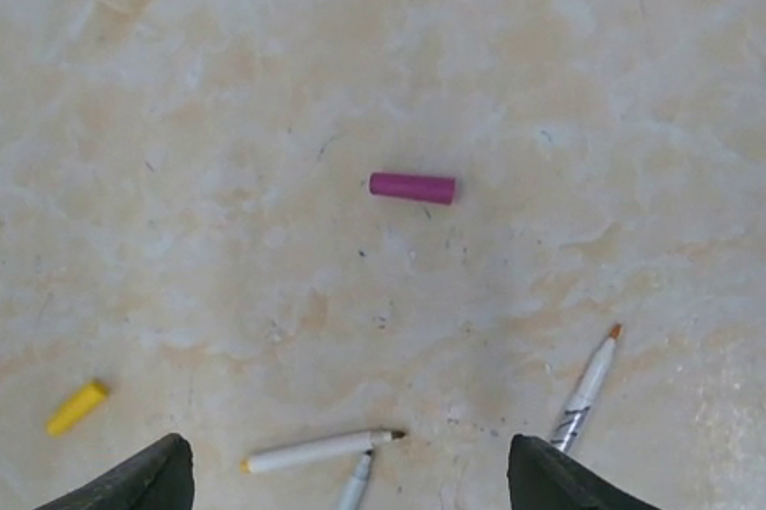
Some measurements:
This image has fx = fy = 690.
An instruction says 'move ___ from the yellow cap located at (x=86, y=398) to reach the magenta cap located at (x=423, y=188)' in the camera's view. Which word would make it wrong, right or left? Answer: left
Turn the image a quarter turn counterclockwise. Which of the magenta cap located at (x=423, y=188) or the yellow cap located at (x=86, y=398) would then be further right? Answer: the yellow cap
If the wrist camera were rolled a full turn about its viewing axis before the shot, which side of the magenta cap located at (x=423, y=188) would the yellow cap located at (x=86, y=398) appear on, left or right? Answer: left
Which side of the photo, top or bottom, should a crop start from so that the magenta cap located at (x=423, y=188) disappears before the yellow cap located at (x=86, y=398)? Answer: top
